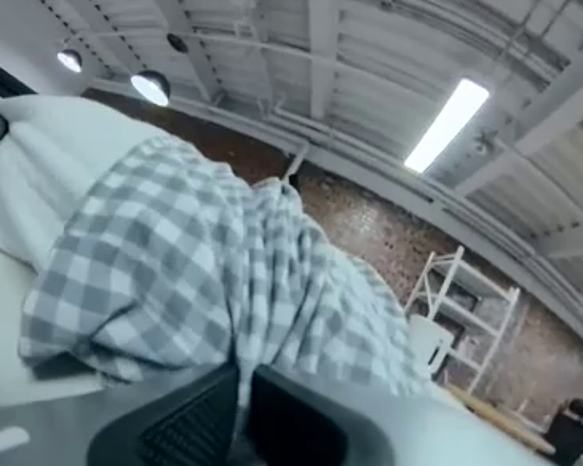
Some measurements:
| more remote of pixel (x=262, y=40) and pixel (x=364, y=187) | pixel (x=364, y=187) |
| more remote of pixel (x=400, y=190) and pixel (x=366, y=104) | pixel (x=400, y=190) |
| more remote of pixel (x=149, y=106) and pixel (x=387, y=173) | pixel (x=149, y=106) |
